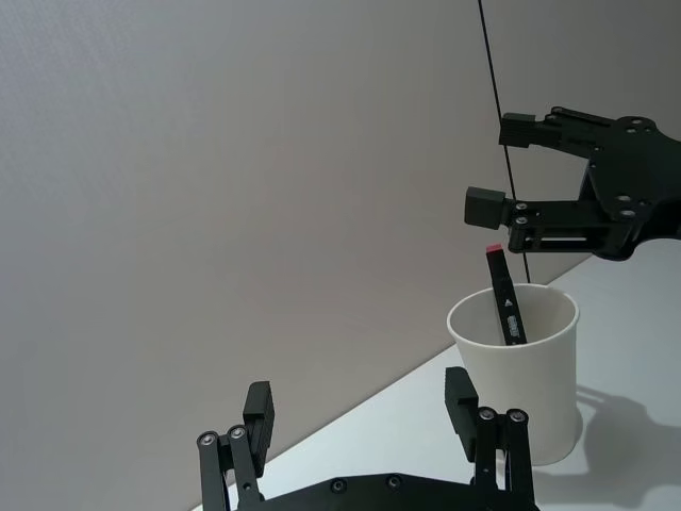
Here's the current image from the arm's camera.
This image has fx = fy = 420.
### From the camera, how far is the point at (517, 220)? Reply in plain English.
Maybe 19.7 cm.

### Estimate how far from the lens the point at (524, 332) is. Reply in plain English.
Somewhere near 31.2 cm.

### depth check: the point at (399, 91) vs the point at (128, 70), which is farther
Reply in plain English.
That would be the point at (399, 91).

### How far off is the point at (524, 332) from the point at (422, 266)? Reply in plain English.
Estimated: 14.6 cm.

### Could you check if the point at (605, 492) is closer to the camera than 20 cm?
no

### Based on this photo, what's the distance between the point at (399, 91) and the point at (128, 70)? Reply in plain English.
Roughly 23.6 cm in a straight line.

